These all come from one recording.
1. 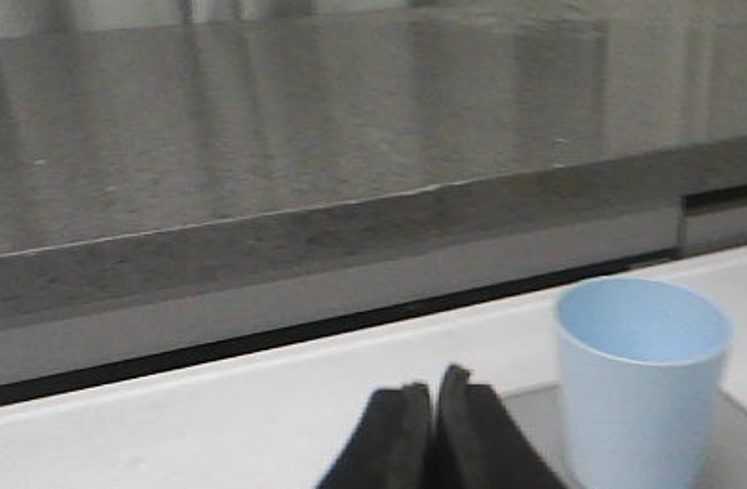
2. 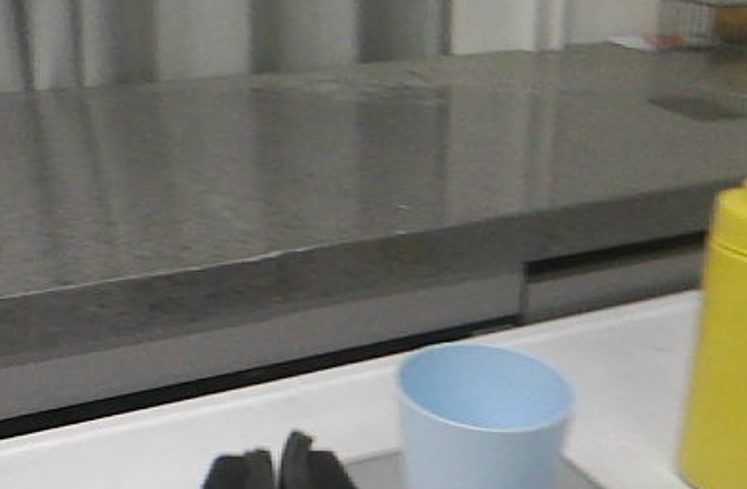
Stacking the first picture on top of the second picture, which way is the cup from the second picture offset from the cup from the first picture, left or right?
left
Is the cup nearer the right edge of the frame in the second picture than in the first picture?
no
